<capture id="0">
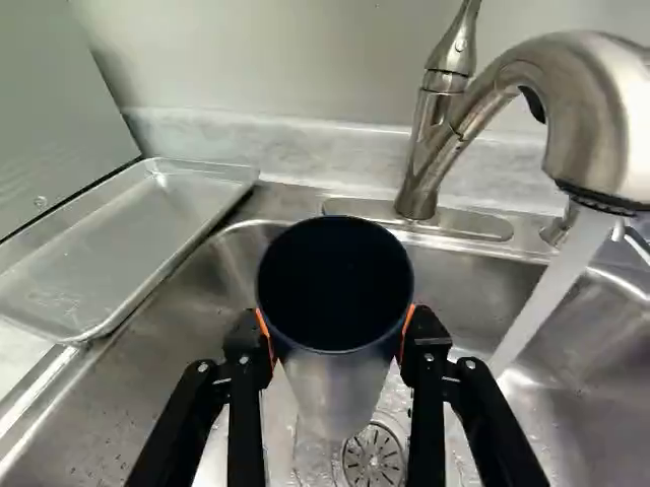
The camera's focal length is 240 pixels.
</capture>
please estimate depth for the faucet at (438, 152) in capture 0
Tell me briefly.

Around 241 millimetres.

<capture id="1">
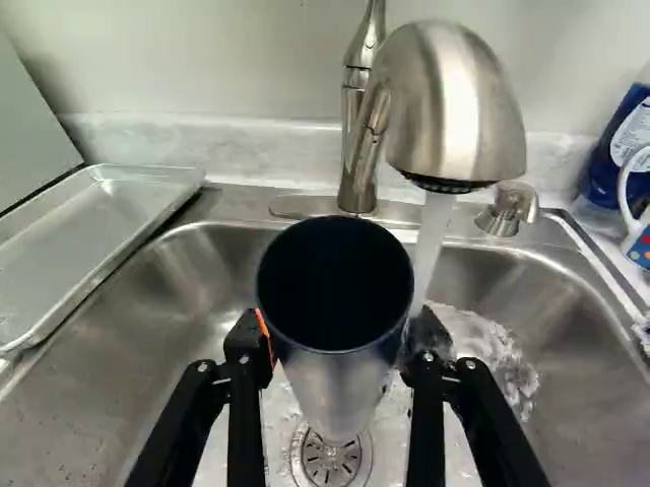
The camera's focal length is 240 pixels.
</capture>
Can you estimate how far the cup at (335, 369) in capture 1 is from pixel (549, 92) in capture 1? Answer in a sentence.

The distance is about 450 millimetres.

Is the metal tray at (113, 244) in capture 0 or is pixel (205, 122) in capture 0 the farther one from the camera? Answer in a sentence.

The farther one is pixel (205, 122) in capture 0.

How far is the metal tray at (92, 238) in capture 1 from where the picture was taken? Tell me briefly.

Close to 330 millimetres.

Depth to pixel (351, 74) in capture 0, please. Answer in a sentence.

It's about 340 millimetres away.

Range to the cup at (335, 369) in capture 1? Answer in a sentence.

I'd say 99 millimetres.

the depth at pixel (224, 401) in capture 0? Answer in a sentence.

The depth is 114 millimetres.

